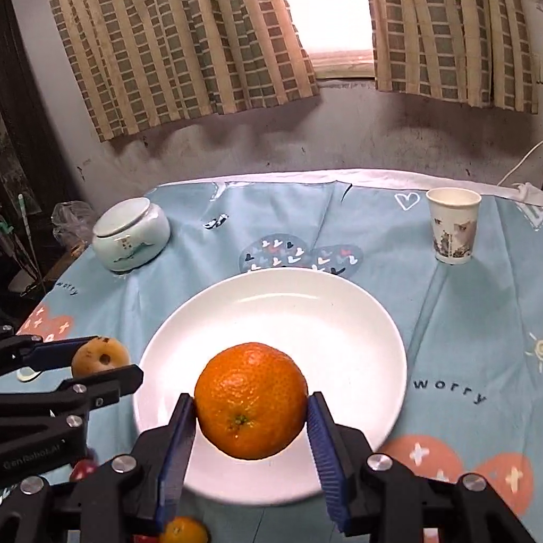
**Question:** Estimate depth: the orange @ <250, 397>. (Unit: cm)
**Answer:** 10.9

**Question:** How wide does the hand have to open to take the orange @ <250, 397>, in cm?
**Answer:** 4.1

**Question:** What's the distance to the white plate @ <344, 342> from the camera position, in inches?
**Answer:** 12.2

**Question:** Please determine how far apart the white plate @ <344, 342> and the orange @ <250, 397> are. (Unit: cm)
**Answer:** 22.1

